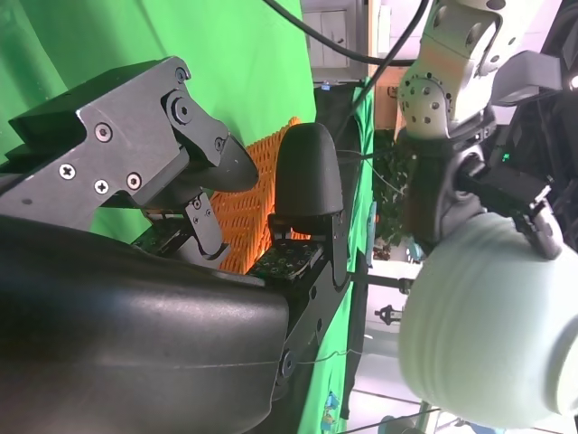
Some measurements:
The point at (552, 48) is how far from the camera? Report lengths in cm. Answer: 400.0
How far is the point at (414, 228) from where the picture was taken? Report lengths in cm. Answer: 30.8
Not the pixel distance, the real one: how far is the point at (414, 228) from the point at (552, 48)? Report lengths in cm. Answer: 506.3
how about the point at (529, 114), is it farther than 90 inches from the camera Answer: Yes
